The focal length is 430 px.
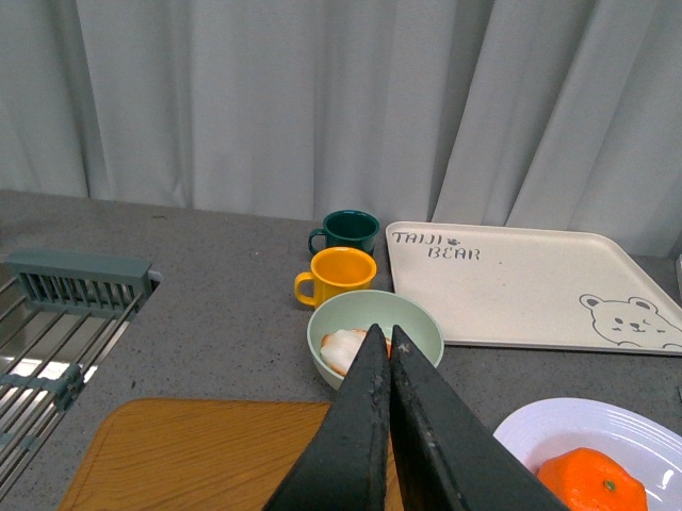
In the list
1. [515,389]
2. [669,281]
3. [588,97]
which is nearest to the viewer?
[515,389]

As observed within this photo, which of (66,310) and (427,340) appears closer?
(427,340)

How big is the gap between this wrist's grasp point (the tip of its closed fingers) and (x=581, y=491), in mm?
289

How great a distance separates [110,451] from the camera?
1.135 feet

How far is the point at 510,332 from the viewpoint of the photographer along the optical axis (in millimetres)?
515

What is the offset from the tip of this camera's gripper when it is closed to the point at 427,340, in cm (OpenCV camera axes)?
(7.9, 6.1, 33.2)

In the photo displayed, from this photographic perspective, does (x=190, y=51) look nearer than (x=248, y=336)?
No

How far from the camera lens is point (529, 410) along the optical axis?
0.383m

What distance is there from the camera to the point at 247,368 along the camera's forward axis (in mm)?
441

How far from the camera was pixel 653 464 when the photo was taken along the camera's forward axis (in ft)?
1.174

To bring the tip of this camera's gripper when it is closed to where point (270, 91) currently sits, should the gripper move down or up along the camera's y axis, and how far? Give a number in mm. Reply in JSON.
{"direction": "up", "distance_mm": 262}

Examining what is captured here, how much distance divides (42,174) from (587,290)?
0.888m

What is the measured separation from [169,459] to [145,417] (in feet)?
0.175

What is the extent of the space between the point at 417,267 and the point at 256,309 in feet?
0.783

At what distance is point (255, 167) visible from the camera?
67.4 centimetres

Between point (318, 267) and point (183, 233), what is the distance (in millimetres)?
283

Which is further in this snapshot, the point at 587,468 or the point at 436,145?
the point at 436,145

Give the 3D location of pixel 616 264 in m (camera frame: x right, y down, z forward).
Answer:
(0.431, 0.004, 0.658)

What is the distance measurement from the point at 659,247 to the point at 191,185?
0.786m

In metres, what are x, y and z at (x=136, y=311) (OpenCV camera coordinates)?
(-0.285, 0.069, 0.593)

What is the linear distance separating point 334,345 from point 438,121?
1.187 ft

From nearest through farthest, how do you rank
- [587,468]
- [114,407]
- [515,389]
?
[587,468] < [114,407] < [515,389]

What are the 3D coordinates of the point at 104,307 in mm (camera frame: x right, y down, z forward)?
(-334, 64, 600)

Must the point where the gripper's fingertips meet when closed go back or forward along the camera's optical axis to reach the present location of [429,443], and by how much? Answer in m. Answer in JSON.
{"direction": "back", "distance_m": 0.036}

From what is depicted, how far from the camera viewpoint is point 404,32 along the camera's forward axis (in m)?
0.545

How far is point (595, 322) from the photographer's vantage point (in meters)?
0.542

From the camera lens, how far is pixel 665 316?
0.561m
